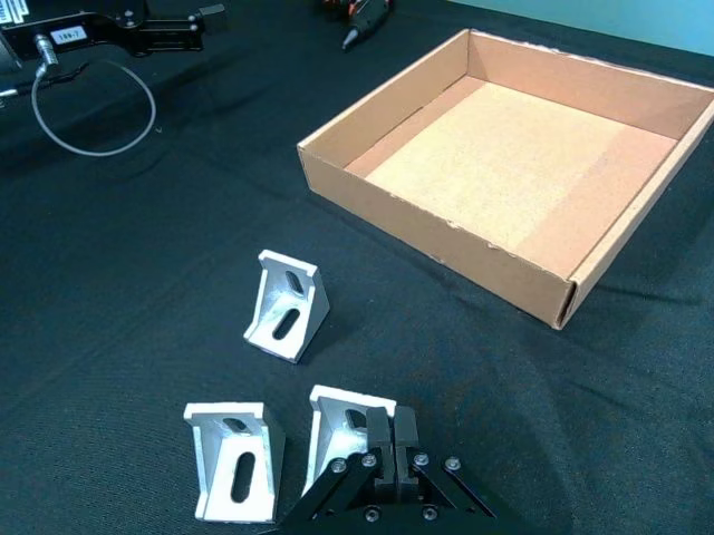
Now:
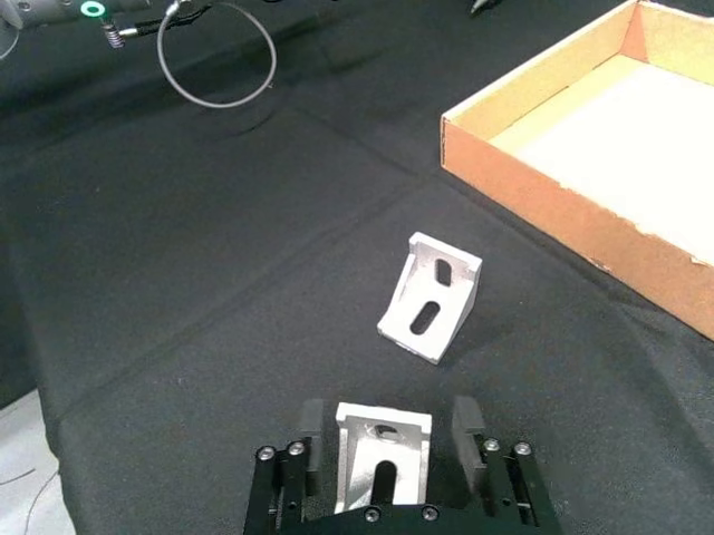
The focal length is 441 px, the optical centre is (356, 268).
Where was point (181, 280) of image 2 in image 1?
[71, 319]
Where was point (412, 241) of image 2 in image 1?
[261, 257]
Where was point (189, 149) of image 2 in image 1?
[81, 197]
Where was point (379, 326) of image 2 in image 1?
[245, 336]
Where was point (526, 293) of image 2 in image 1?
[376, 292]
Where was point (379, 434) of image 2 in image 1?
[236, 428]
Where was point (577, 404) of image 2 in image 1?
[413, 380]
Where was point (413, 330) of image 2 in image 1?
[275, 336]
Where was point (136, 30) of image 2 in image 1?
[16, 91]
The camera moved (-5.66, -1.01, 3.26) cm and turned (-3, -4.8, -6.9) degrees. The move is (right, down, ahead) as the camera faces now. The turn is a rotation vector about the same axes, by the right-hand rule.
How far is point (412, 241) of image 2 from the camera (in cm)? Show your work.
Same point in image 1: (261, 257)
Lens distortion: small
With the camera's turn undone = (261, 257) rotated by (3, 4.8, 6.9) degrees = (302, 225)
Disparity in x = 302 - 412 = -110 px
Pixels from centre = 302 - 356 = -54 px
Depth = (focal length * move right - pixels from centre * move ahead) / disparity = (441 * (-5.66) - (-54) * 3.26) / (-110) = (-2496.06 - (-176.04)) / (-110) = -2320.02 / (-110) = 21.1 cm
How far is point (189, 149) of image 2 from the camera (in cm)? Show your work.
Same point in image 1: (81, 197)
Lens distortion: small
With the camera's turn undone = (81, 197) rotated by (3, 4.8, 6.9) degrees = (138, 148)
Disparity in x = 138 - 189 = -51 px
Pixels from centre = 138 - 356 = -218 px
Depth = (focal length * move right - pixels from centre * move ahead) / disparity = (441 * (-5.66) - (-218) * 3.26) / (-51) = (-2496.06 - (-710.68)) / (-51) = -1785.38 / (-51) = 35.0 cm
